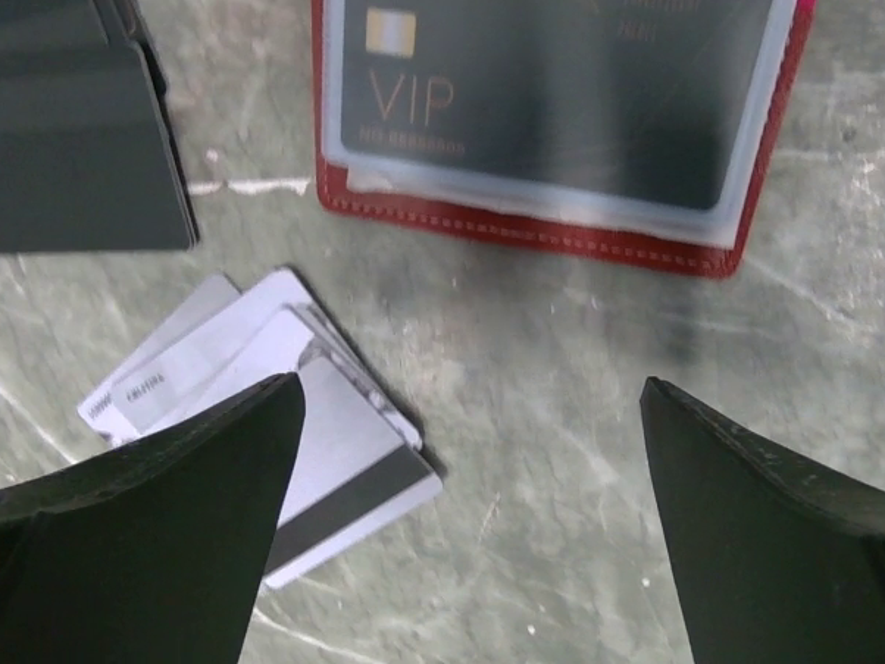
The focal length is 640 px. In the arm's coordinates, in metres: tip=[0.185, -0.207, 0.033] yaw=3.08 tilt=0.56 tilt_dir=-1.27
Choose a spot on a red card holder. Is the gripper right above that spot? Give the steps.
Red card holder: at (405, 209)
Where the gripper would land: (494, 349)
Error right in the image ≈ -0.021 m
Error up in the image ≈ 0.039 m
Image right, in the arm's axes = (cos(yaw), sin(yaw)) = (cos(3.08), sin(3.08)) = (-0.998, 0.062)
Image up, in the arm's axes = (-sin(yaw), cos(yaw)) = (-0.062, -0.998)
Move = error right × image right + error up × image up = -0.021 × (-0.998, 0.062) + 0.039 × (-0.062, -0.998) = (0.019, -0.040) m
New position = tip + move = (0.185, -0.207) + (0.019, -0.040) = (0.204, -0.247) m
Length of the move = √(0.019² + (-0.040)²) = 0.044 m
Lined up (within 0.02 m)? 0.044 ≥ 0.02, so no
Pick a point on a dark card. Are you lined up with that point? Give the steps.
Dark card: at (543, 69)
Where the gripper would land: (494, 349)
Error right in the image ≈ 0.013 m
Error up in the image ≈ 0.071 m
Image right, in the arm's axes = (cos(yaw), sin(yaw)) = (cos(3.08), sin(3.08)) = (-0.998, 0.062)
Image up, in the arm's axes = (-sin(yaw), cos(yaw)) = (-0.062, -0.998)
Move = error right × image right + error up × image up = 0.013 × (-0.998, 0.062) + 0.071 × (-0.062, -0.998) = (-0.017, -0.070) m
New position = tip + move = (0.185, -0.207) + (-0.017, -0.070) = (0.168, -0.277) m
Length of the move = √((-0.017)² + (-0.070)²) = 0.072 m
Lined up (within 0.02 m)? 0.072 ≥ 0.02, so no
